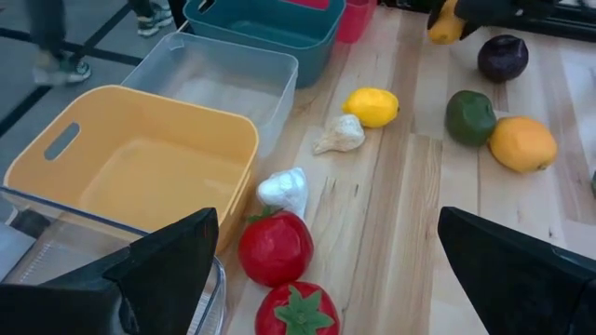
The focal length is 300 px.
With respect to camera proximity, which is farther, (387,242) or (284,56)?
(284,56)

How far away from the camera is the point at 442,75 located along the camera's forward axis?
0.461 m

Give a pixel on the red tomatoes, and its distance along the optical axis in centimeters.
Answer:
(275, 247), 25.2 centimeters

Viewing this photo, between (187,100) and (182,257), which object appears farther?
(187,100)

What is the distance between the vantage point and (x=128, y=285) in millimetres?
61

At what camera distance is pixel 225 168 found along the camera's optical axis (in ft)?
1.183

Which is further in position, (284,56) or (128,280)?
(284,56)

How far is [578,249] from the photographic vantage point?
0.317 meters

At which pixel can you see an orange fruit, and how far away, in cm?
(521, 142), 34.0 cm

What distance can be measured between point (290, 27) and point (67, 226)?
417 millimetres

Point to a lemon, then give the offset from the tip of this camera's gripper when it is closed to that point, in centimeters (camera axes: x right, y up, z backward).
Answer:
[372,106], offset (7.8, 9.8, -26.1)

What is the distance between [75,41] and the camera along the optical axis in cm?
180.0

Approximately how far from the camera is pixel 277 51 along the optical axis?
1.246ft

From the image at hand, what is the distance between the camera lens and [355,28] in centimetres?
47.6

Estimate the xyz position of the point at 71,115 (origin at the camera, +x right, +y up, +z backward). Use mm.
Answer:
(-238, 57, -309)

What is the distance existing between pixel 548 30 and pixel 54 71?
2094 millimetres

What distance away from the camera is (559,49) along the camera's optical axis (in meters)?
0.499

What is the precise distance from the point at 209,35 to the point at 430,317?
0.417 metres

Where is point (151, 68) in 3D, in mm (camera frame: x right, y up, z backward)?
(-193, 132, -387)

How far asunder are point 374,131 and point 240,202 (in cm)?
20.7
